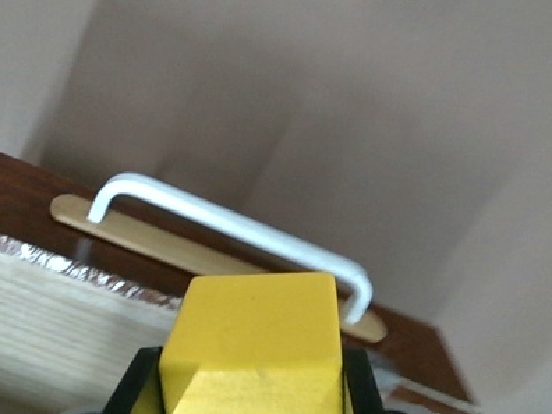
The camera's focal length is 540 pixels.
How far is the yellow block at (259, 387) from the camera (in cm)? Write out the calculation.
True span ≈ 4.7 cm
Edge pixels: (163, 392), (342, 383)
Span in the image = √((342 - 163)² + (392 - 383)²) = 179 px
Distance from the camera = focal length × true span / span in the image = 540 × 4.7 / 179 = 14.2 cm
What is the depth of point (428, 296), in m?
0.499
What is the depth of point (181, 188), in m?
0.443
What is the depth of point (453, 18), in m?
0.397
